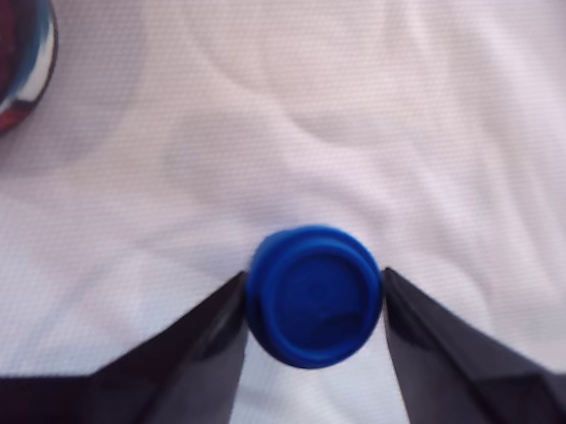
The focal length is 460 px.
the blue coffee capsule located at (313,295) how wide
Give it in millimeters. 32 millimeters or so.
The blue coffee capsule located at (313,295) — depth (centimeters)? About 10.8 centimeters from the camera.
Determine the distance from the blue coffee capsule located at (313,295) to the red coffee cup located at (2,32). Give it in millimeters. Close to 88 millimeters.
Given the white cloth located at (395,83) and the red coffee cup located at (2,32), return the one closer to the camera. The red coffee cup, by the look of it.
